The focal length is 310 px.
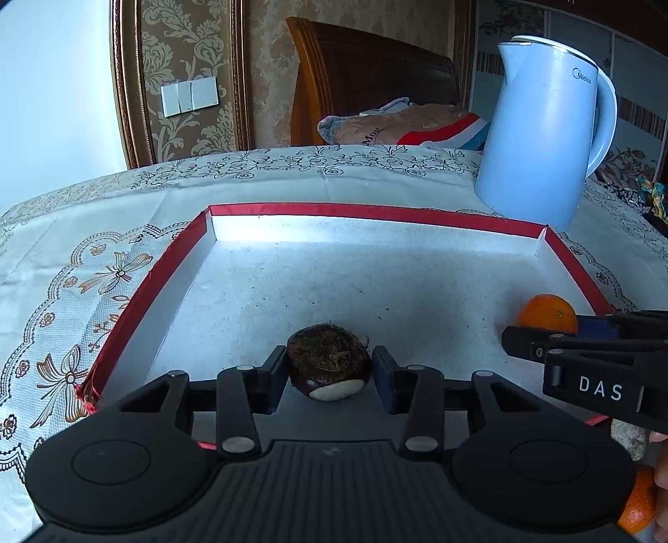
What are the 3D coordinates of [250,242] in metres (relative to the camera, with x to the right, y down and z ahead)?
(-0.069, -0.031, 0.264)

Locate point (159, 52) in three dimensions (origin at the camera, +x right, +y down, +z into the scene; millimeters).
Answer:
(-439, -578, 555)

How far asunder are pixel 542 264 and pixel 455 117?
146.4 centimetres

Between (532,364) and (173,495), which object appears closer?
(173,495)

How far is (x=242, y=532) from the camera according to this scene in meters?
0.036

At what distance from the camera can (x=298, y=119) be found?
104.7 centimetres

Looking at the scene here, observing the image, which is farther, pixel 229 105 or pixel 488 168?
pixel 229 105

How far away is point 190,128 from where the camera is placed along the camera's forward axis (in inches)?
29.42

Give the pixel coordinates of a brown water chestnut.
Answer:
(330,368)

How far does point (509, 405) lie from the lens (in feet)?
0.257

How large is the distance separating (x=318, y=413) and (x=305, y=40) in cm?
114.9

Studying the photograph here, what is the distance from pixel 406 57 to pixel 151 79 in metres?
1.406

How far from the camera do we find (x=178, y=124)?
710mm

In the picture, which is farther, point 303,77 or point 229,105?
point 303,77

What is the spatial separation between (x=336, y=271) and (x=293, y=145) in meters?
1.030

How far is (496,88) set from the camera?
2614 millimetres

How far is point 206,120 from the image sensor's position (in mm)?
778

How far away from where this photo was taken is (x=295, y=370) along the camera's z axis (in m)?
0.141
